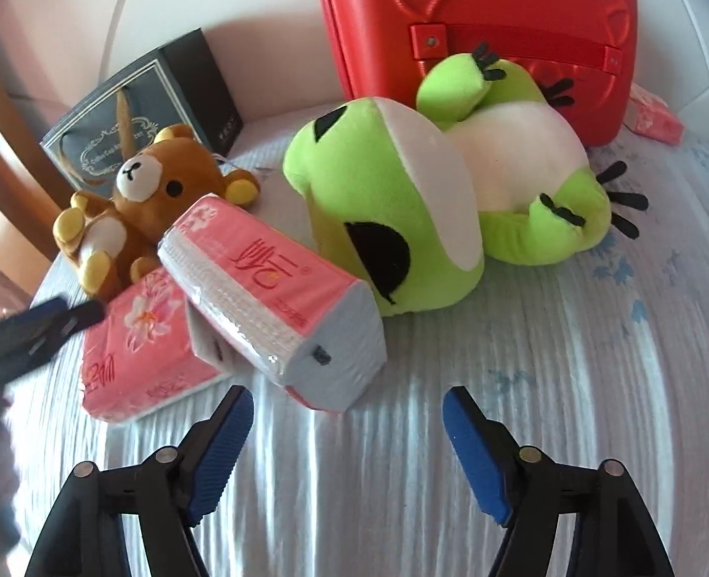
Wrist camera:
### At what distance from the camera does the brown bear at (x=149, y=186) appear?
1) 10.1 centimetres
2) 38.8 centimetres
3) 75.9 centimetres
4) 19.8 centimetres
4)

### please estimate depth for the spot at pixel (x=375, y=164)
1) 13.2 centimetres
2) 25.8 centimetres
1)

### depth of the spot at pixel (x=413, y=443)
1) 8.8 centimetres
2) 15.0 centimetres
2)

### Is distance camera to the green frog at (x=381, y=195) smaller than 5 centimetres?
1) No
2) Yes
1)

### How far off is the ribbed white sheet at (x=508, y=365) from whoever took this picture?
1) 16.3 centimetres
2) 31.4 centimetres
1)

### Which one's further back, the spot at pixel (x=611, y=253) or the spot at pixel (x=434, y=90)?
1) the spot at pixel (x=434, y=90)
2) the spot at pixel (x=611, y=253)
2)

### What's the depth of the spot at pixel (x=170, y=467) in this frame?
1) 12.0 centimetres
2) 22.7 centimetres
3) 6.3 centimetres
3)

